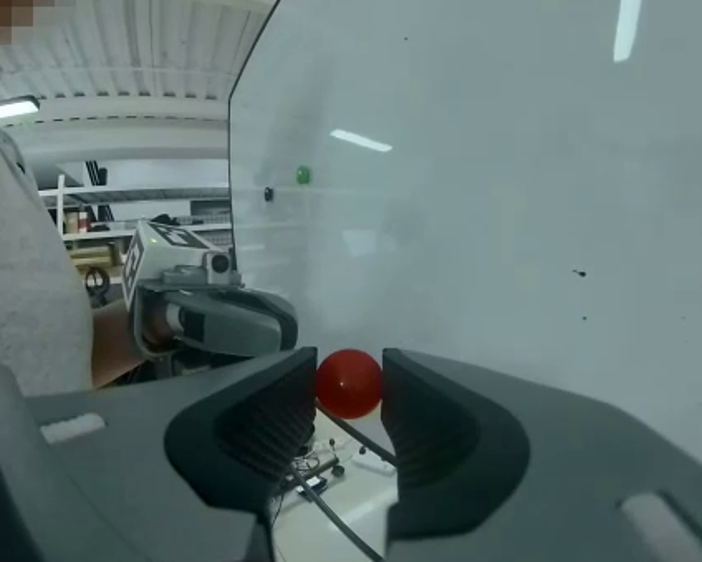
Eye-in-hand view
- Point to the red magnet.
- (350, 383)
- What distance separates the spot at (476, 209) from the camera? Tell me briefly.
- Estimated at 17.3 cm.
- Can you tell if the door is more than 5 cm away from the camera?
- I can't find the door in this picture.
